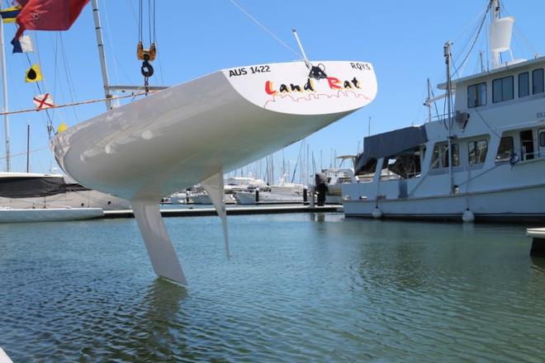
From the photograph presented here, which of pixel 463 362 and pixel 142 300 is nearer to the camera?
pixel 463 362

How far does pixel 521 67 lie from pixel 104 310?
22707 mm

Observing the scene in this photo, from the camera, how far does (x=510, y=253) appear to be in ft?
45.7

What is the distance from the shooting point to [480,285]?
955 cm

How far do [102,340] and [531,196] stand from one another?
21.2m

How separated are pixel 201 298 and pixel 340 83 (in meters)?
5.25

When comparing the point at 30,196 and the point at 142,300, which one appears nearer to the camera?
the point at 142,300

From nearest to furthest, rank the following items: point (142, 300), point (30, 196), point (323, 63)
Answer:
point (323, 63)
point (142, 300)
point (30, 196)

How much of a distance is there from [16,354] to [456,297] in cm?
648

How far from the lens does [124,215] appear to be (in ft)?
124

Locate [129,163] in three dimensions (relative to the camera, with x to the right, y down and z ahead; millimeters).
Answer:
(-1638, -203, 5992)

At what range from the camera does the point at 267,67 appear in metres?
4.50

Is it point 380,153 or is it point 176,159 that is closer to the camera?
point 176,159

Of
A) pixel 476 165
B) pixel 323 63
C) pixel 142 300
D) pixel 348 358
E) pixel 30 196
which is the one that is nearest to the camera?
pixel 323 63

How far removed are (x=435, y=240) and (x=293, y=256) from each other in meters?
6.28

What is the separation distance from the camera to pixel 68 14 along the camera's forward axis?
31.0 feet

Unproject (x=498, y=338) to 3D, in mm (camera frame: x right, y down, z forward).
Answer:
(2703, 1883, 6273)

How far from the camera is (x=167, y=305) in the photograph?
8133mm

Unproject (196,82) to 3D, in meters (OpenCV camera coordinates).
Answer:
(-0.67, -0.89, 4.67)

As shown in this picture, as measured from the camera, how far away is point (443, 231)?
70.7 ft

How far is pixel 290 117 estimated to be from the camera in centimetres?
458

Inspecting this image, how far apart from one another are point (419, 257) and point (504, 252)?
2416 mm

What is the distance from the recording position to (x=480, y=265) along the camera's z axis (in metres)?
12.1
